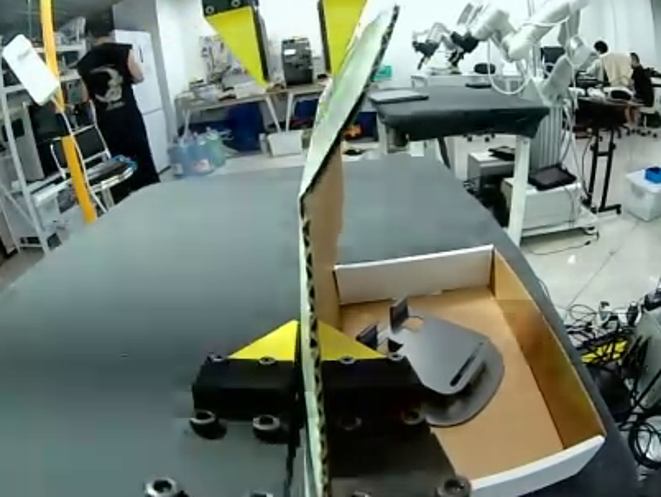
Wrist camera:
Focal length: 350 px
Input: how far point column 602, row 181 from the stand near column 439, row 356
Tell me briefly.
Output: approx 286 centimeters
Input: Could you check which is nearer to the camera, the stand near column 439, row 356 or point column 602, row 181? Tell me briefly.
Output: Should be the stand near column 439, row 356.
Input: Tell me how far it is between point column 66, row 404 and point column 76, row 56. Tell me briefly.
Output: 393 centimeters
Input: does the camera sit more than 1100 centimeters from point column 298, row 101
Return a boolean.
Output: False
